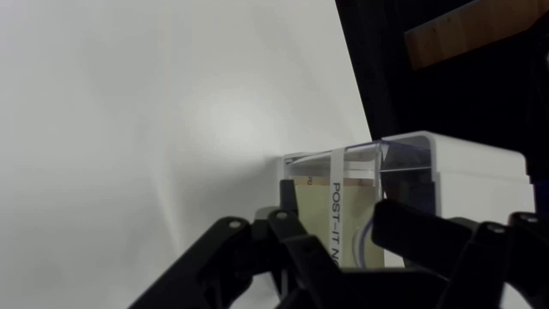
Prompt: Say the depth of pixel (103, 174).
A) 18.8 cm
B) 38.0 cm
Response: A

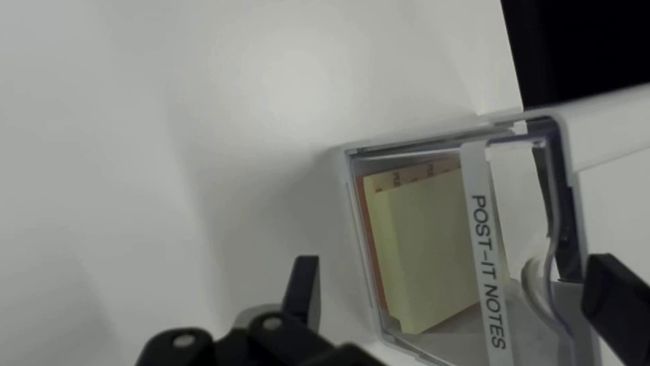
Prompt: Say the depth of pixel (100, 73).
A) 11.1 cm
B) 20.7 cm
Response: B

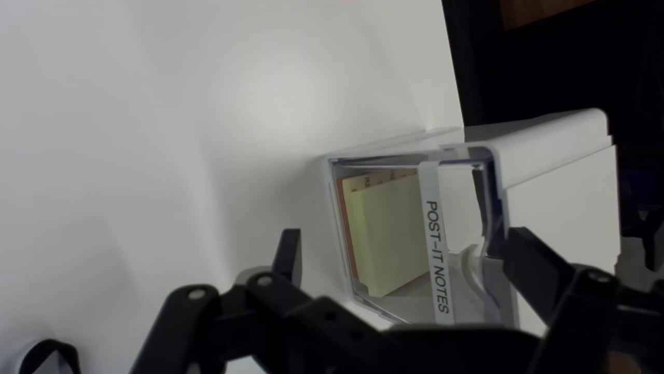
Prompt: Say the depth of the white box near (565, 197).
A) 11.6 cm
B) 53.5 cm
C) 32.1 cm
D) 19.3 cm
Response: D

